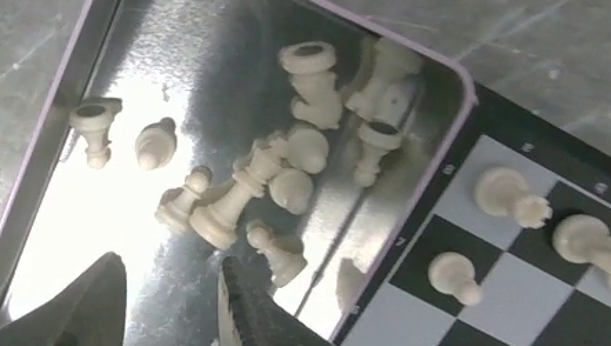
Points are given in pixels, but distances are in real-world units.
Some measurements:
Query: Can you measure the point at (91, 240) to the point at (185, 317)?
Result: 0.051 m.
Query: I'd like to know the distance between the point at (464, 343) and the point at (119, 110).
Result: 0.162 m.
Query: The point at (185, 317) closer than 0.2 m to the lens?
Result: No.
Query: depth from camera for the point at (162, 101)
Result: 0.220 m.
